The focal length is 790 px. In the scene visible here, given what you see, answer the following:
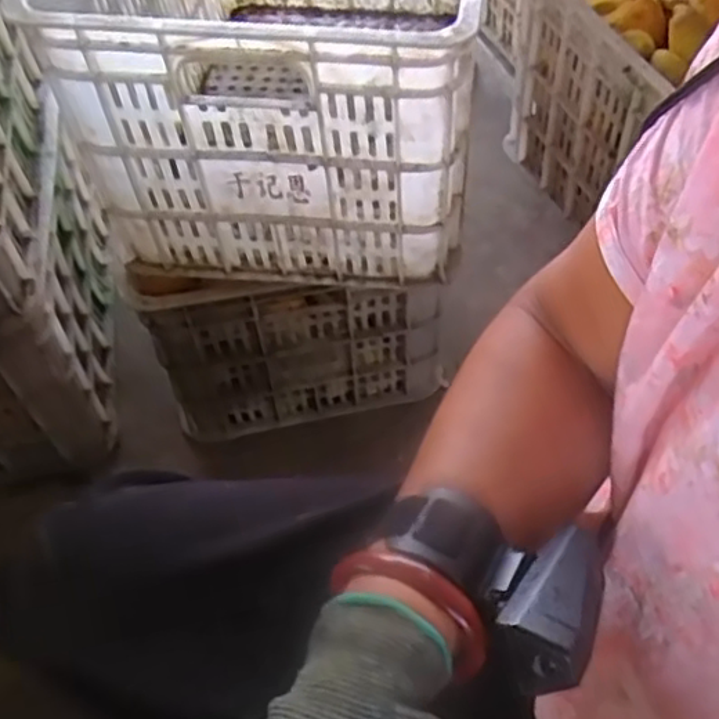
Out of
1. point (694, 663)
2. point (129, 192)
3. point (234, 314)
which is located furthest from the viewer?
point (234, 314)

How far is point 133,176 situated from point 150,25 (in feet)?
0.539

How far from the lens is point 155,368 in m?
1.157

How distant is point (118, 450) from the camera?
1.019 metres

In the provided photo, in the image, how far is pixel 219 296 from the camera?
0.808 metres

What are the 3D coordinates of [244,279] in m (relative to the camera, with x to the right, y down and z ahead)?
(-0.111, -0.078, 0.799)

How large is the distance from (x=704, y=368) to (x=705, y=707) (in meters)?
0.143

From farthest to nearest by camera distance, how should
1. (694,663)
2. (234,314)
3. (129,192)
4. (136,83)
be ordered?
(234,314) > (129,192) > (136,83) > (694,663)

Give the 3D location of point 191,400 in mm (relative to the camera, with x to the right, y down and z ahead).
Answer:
(-191, 49, 940)

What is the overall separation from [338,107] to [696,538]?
0.452 m

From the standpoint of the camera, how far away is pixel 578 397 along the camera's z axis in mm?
337

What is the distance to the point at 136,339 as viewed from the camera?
3.724ft

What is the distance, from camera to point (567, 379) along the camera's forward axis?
342 mm

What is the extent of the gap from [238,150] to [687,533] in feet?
1.686

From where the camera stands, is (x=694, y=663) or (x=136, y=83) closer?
(x=694, y=663)

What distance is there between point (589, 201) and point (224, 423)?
0.529 m

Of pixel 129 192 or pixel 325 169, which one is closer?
pixel 325 169

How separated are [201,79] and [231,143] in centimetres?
6.4

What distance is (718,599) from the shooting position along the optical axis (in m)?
0.293

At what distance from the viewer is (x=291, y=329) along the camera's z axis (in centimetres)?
89.0

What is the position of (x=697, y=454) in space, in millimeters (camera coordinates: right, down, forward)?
(128, 36, 286)

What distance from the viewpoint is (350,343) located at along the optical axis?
3.071 feet

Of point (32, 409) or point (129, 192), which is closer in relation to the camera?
point (129, 192)
